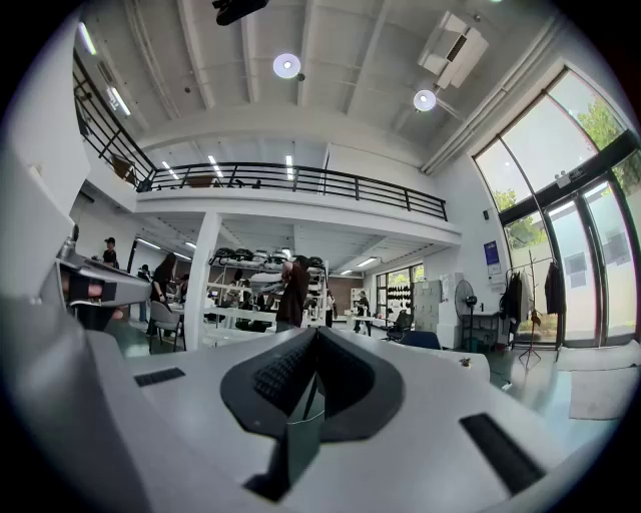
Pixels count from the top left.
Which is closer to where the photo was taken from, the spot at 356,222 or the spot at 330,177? The spot at 356,222, I think.
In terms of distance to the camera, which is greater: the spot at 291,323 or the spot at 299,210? The spot at 299,210 is further away.
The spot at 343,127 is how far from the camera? Somewhere near 3.50 m.
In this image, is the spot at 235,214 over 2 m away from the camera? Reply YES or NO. YES.
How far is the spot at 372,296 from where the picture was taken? 6.29 m from the camera.
